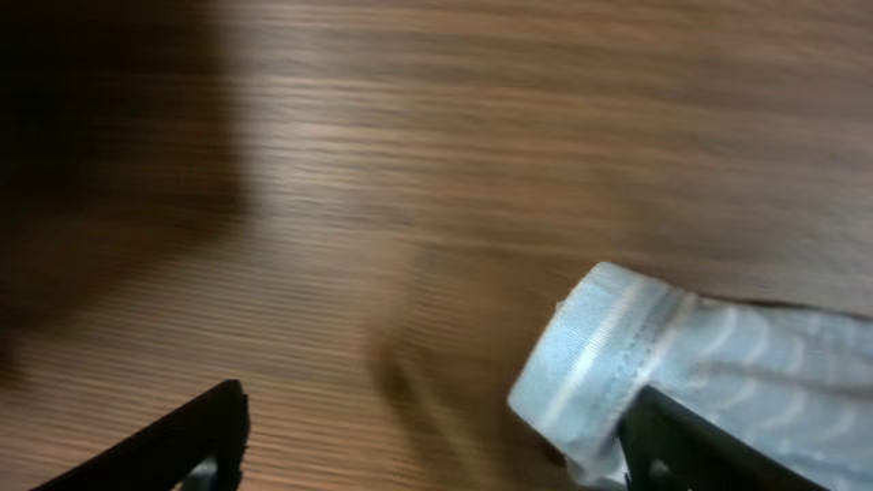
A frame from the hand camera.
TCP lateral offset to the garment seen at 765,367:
Right: 9.8 cm.
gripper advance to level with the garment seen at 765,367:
3.0 cm.
